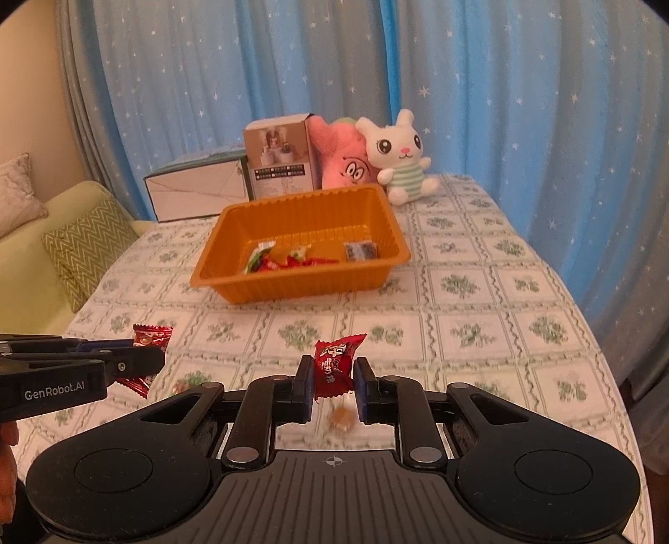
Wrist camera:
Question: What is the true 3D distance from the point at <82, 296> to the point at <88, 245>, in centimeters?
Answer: 21.7 cm

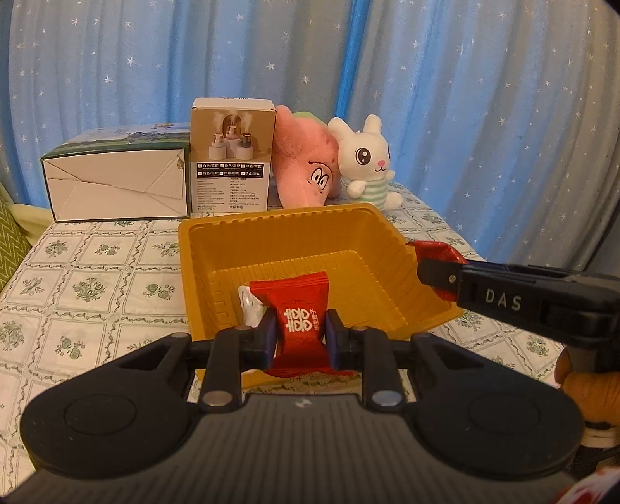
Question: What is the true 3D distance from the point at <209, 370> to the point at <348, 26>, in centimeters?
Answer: 69.1 cm

